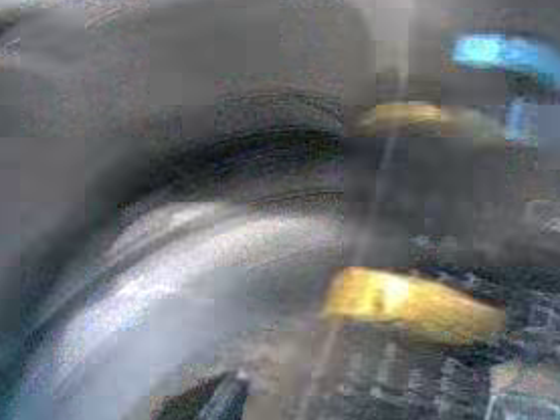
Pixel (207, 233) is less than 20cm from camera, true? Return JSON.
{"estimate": false}
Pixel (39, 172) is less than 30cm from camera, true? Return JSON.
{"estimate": false}
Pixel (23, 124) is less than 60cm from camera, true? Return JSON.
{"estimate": true}
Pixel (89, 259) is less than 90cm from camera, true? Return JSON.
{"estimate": true}
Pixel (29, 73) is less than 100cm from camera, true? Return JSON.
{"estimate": true}
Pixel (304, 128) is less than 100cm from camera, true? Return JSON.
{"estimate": true}
